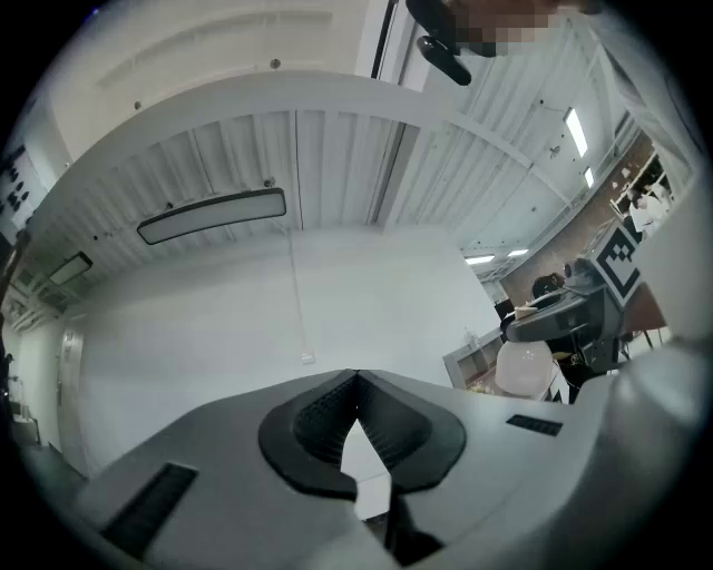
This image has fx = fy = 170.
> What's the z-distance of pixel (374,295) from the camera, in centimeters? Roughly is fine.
Depth: 144cm.
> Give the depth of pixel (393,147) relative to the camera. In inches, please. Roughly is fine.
46in or so.
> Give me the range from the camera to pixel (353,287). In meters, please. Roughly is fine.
Estimated at 1.44m.
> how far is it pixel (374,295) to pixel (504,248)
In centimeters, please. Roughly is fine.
About 455cm.
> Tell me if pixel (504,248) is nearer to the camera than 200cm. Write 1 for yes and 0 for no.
0
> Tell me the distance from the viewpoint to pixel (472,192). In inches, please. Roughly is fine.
I'd estimate 72in.
